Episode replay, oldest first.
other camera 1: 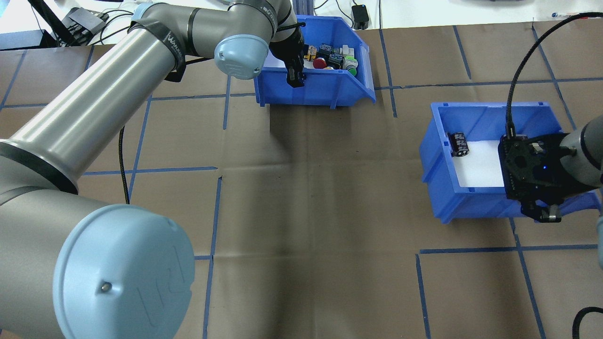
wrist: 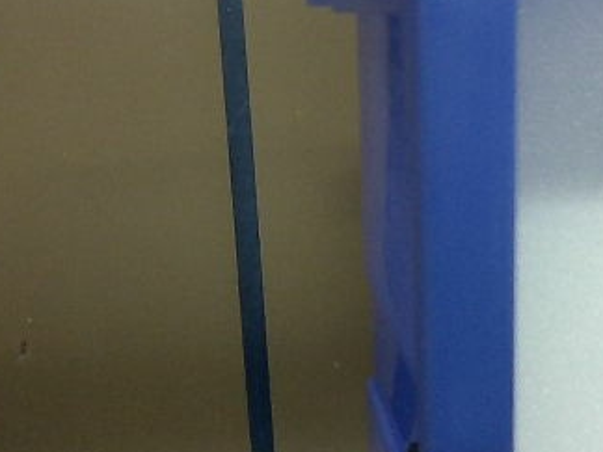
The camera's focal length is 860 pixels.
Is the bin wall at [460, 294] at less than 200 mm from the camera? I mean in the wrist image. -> yes
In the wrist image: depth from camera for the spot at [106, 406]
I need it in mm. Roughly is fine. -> 386 mm
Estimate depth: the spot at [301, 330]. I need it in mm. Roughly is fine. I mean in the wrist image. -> 378 mm
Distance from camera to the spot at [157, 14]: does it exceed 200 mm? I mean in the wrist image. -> yes
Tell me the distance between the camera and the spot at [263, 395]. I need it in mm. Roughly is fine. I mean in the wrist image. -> 385 mm
